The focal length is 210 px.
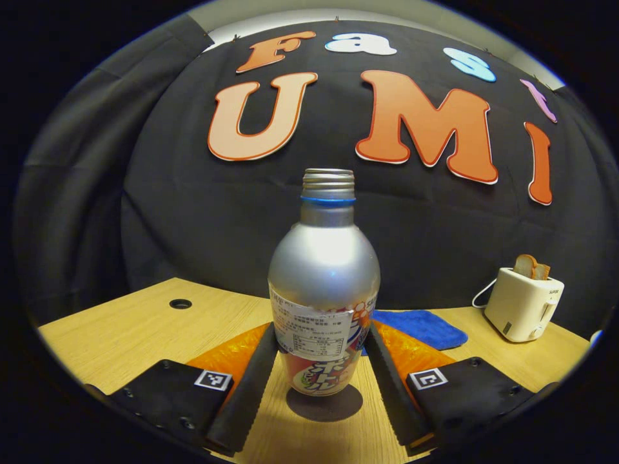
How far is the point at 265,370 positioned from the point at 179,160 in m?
0.540

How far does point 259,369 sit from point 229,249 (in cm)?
38.6

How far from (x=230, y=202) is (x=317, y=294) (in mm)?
393

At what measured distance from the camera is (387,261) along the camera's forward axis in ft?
1.264

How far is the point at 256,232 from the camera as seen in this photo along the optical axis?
418mm

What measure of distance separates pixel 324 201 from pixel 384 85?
0.471 meters

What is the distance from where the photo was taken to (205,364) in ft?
0.238

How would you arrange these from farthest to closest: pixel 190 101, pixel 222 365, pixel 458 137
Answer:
1. pixel 190 101
2. pixel 458 137
3. pixel 222 365

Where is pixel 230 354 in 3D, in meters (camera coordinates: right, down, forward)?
(-0.043, 0.073, 0.085)

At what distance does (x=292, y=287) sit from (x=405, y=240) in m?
0.350

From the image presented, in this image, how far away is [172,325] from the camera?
0.257 m

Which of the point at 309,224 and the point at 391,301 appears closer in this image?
the point at 309,224

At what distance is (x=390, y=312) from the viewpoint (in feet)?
1.188

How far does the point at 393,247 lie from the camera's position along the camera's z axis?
37.8 centimetres

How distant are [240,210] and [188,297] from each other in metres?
0.250

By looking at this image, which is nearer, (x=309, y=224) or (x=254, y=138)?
(x=309, y=224)

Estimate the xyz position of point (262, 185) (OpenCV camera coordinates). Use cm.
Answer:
(-9.5, -10.7, 40.0)

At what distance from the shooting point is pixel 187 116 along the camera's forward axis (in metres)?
0.418

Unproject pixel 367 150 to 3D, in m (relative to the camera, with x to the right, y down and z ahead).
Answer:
(0.109, -0.177, 0.354)

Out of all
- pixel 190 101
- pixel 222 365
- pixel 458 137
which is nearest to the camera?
pixel 222 365

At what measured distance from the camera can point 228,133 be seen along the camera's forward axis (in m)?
0.402

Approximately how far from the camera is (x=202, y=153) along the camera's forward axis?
1.356 ft

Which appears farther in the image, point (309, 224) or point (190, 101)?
point (190, 101)
